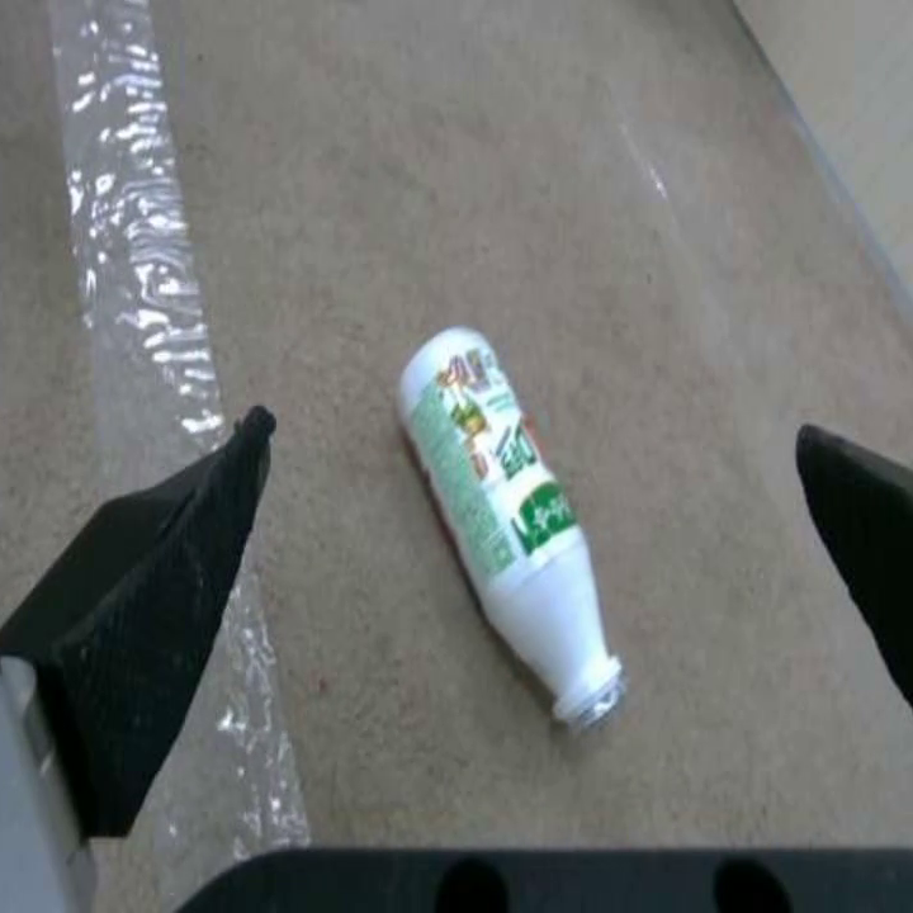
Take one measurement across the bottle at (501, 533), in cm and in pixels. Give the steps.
True size ≈ 5.2 cm
Edge pixels: (459, 552), (569, 504)
Size in the image = √((569 − 459)² + (552 − 504)²) = 120 px
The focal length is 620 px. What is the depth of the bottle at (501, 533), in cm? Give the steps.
Depth = focal length × true size ÷ size in the image = 620 × 5.2 ÷ 120 = 26.9 cm
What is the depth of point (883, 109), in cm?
73.1
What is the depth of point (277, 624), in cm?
25.2
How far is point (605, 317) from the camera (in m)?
0.440
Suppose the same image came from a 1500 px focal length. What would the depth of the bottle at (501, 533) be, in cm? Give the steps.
Depth = focal length × true size ÷ size in the image = 1500 × 5.2 ÷ 120 = 65.0 cm
